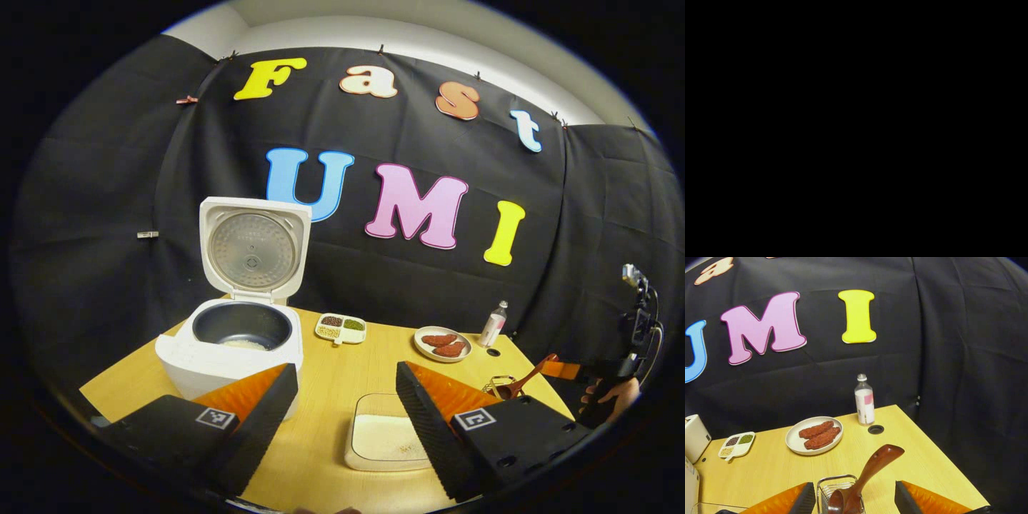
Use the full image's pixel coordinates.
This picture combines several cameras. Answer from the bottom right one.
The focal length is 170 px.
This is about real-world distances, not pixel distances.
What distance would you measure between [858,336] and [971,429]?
733mm

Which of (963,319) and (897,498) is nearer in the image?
(897,498)

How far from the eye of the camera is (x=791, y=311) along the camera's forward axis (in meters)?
0.61

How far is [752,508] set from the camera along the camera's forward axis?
65mm

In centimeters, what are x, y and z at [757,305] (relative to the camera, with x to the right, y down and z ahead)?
(-41.3, -41.8, 54.8)

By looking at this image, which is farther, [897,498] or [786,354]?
[786,354]

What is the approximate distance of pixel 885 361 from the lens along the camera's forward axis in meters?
0.83

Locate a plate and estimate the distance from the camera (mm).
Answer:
(813, 435), 541 mm

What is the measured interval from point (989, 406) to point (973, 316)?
0.45 meters

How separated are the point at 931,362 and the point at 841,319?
20.92 inches

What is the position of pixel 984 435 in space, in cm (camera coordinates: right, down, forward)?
(58.4, 22.4, 55.6)

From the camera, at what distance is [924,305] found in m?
0.81

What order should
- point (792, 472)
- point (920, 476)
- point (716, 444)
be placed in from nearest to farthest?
point (920, 476), point (792, 472), point (716, 444)

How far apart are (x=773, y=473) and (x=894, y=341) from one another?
32.94 inches

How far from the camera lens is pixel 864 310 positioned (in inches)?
28.67

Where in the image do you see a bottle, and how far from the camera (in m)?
(864, 400), 0.564 m

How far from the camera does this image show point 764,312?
57.0 centimetres

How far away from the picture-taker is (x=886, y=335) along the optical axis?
80.1 cm

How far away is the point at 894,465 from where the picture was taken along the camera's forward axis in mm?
380

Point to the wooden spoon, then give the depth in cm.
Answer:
(864,478), 18.2 cm
